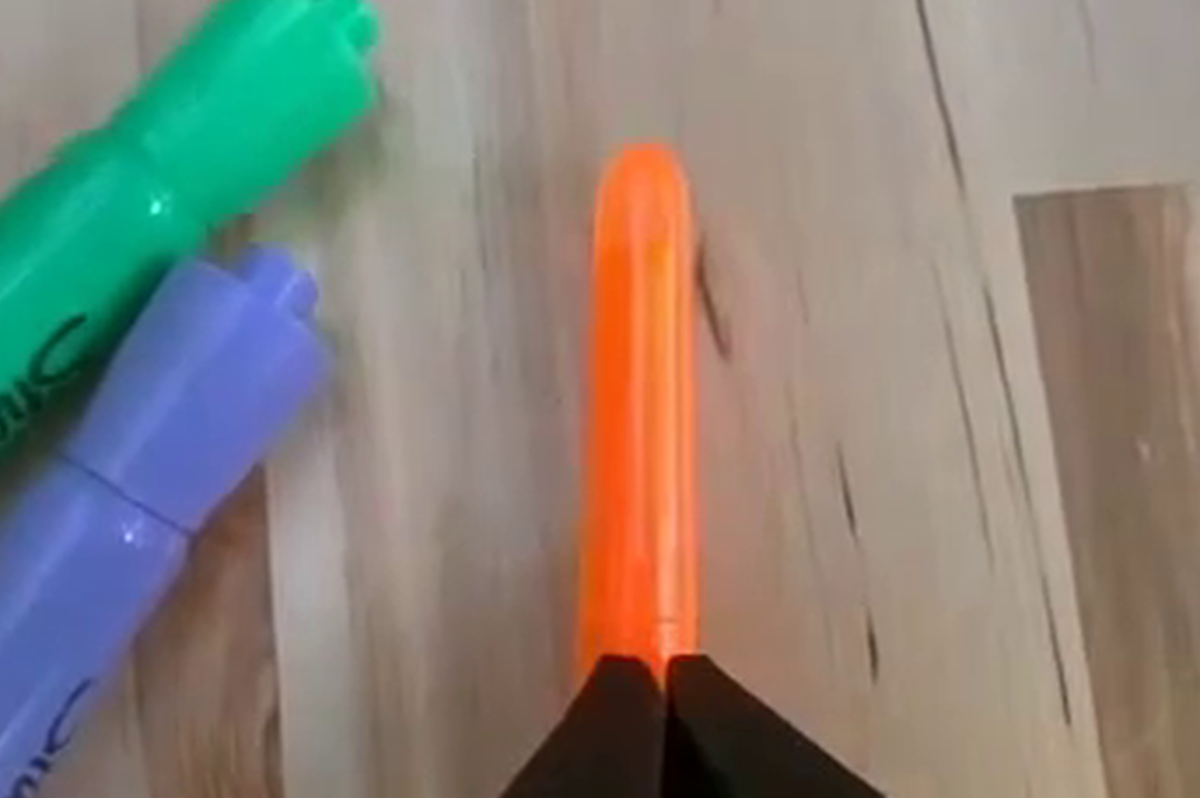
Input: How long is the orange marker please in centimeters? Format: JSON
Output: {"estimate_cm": 5}
